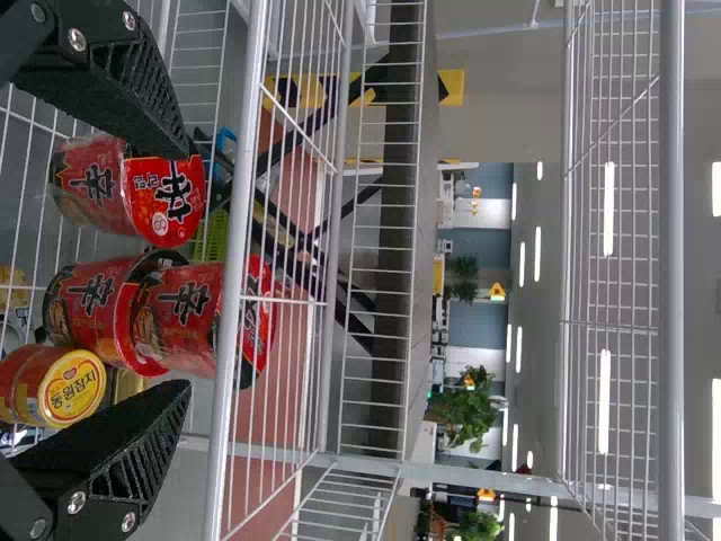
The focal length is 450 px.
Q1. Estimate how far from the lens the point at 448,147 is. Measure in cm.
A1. 210.7 cm.

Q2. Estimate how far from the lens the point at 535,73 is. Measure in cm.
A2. 152.5 cm.

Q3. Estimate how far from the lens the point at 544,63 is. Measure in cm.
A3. 152.0 cm.

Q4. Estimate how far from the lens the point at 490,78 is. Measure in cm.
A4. 156.0 cm.

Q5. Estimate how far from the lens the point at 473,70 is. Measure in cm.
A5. 157.6 cm.

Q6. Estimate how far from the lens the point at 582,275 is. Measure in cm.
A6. 50.3 cm.

